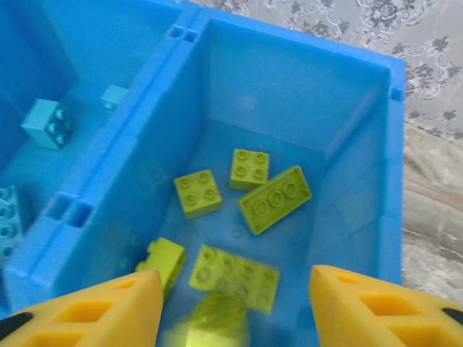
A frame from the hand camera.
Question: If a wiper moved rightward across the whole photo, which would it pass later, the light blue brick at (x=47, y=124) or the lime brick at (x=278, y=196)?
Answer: the lime brick

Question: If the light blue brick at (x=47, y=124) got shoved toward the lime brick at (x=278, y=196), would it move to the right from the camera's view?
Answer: yes

